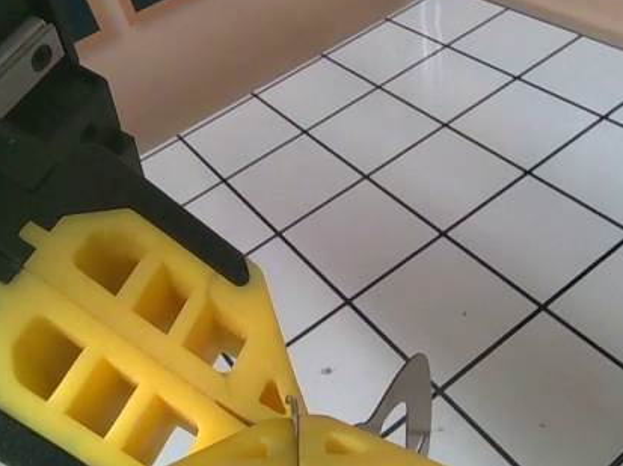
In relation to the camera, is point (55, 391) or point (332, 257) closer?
point (55, 391)

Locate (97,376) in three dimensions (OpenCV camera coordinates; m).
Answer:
(-0.037, 0.024, 0.100)

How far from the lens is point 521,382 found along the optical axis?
15.71 inches

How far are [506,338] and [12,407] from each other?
1.248 ft

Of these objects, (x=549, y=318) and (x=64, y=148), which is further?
(x=549, y=318)

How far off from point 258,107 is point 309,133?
0.083 meters

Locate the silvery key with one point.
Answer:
(406, 395)

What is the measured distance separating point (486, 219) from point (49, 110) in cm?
41.8

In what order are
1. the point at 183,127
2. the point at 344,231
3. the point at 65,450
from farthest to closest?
the point at 183,127
the point at 344,231
the point at 65,450

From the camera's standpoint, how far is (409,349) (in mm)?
430

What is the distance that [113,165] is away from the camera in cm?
11.0

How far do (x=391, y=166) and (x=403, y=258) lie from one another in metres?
0.112

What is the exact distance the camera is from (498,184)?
1.714ft

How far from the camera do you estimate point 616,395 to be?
1.255 feet

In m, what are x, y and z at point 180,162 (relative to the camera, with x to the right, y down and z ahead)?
(-0.139, -0.075, 0.625)

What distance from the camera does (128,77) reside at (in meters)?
0.663

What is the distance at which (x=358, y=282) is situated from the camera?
478 millimetres

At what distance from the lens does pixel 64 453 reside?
0.093 metres
